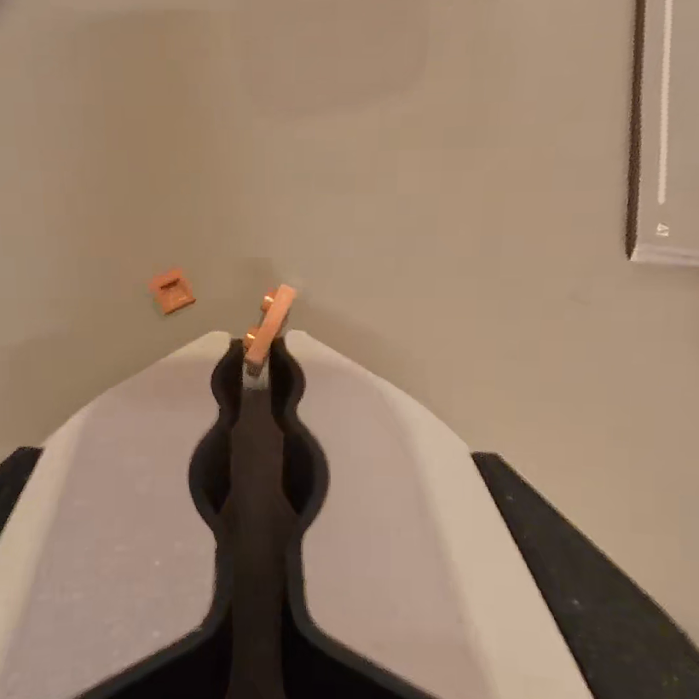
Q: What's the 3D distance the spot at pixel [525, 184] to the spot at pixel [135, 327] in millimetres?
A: 98 millimetres
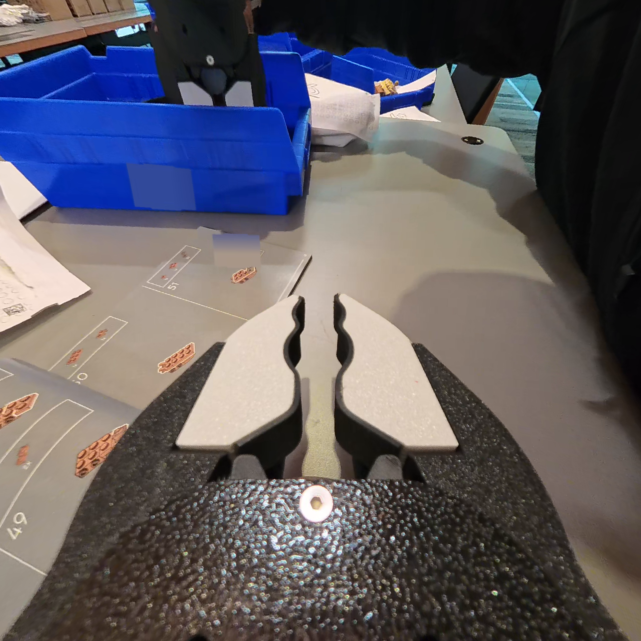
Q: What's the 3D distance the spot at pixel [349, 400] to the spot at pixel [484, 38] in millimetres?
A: 425 millimetres
